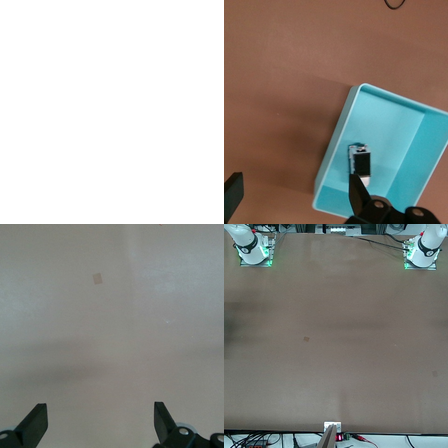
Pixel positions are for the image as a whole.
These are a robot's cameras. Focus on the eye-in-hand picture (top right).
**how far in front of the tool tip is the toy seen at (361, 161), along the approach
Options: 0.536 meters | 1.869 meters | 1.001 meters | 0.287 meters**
0.287 meters

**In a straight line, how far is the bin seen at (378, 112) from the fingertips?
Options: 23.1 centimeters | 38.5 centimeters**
38.5 centimeters

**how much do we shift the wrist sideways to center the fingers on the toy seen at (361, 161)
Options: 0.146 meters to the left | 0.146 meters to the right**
0.146 meters to the right

